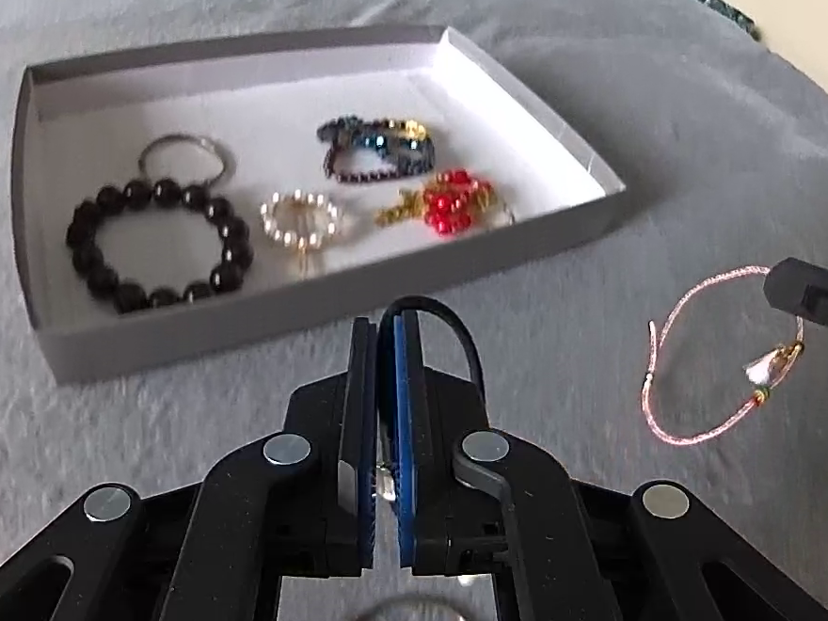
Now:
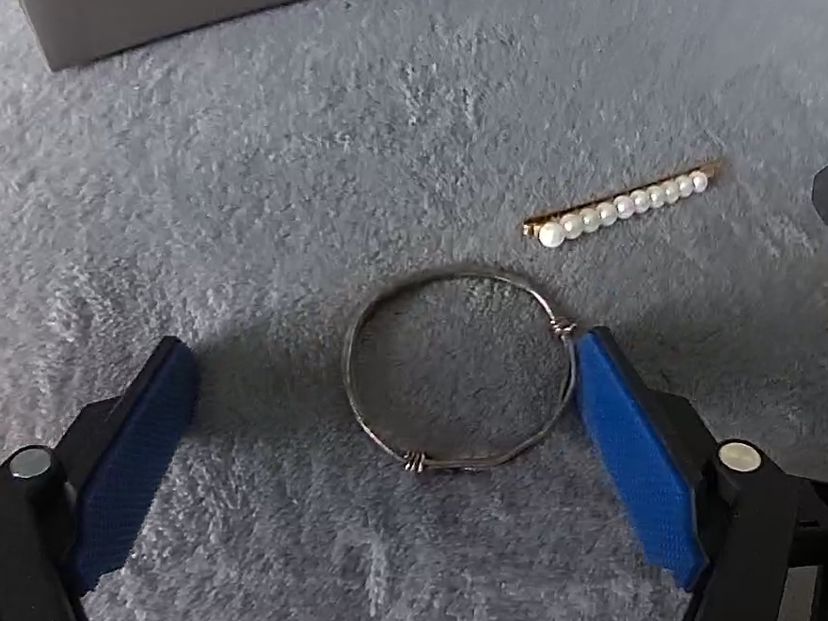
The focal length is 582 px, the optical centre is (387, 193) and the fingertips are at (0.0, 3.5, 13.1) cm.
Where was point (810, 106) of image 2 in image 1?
[688, 422]
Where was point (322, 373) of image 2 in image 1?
out of view
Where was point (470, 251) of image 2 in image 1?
[410, 585]
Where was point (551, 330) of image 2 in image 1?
out of view
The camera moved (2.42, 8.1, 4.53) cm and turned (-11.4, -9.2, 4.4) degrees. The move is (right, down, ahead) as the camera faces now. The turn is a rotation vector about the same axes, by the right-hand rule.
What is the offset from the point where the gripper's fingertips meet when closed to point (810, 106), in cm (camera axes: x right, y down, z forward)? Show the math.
In image 1: (688, 422)
Lens distortion: too large to triangulate
Depth by eye ~ 17.5 cm
Right of the camera ~ 16.0 cm
Down from the camera ~ -3.3 cm
Offset = (right, down, depth) - fingertips = (16.0, -3.3, 17.5) - (0.0, 3.5, 13.1) = (16.0, -6.8, 4.4) cm
Would closing now pinch that exact spot? no
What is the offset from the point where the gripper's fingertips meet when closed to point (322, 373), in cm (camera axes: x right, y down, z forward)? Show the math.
In image 1: out of view, so can't triangulate
Depth by eye ~ 11.3 cm
Right of the camera = (x - centre x) * depth / focal length = (322 - 387) * 11.3 / 582 = -1.3 cm
Down from the camera = (y - centre y) * depth / focal length = (373 - 193) * 11.3 / 582 = 3.5 cm
Offset = (right, down, depth) - fingertips = (-1.3, 3.5, 11.3) - (0.0, 3.5, 13.1) = (-1.3, 0.0, -1.8) cm
Would closing now pinch that exact spot? yes
